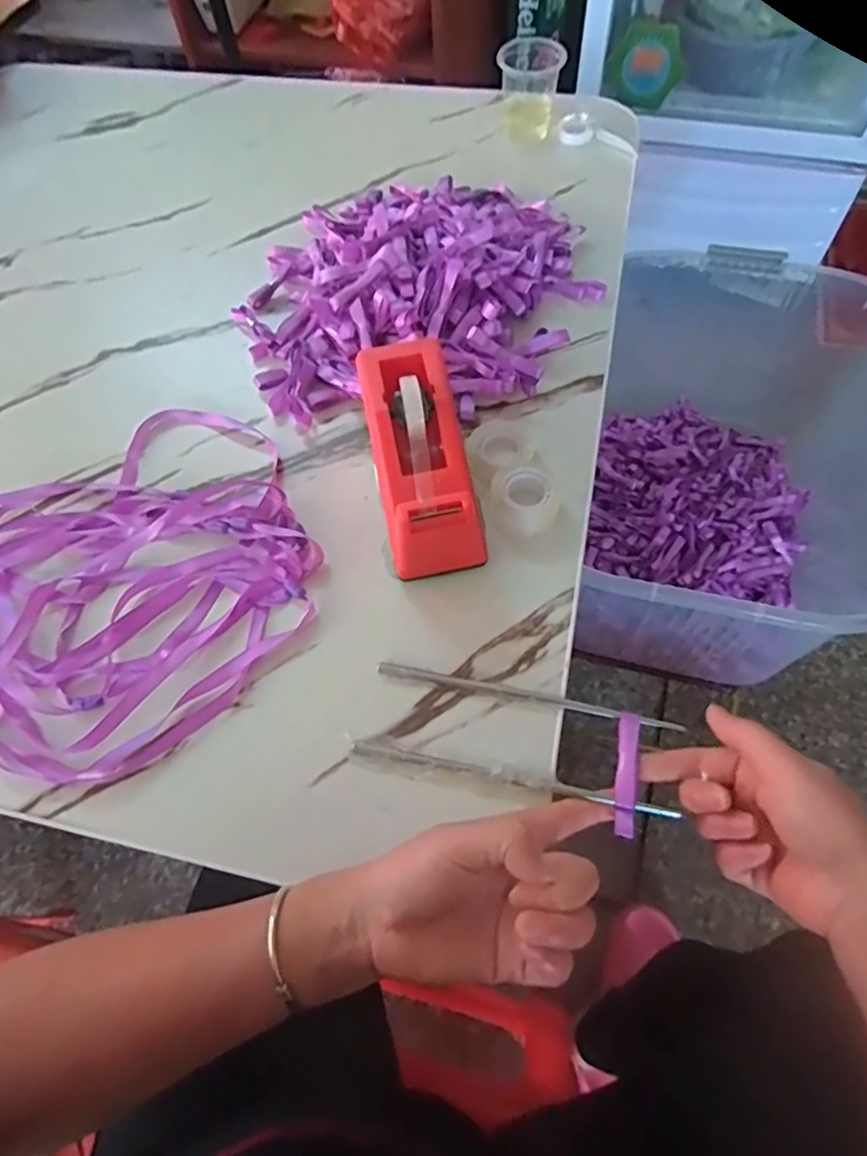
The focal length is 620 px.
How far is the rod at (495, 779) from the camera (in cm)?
35.0
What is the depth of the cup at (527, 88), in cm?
61.7
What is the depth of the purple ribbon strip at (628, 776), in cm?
34.6
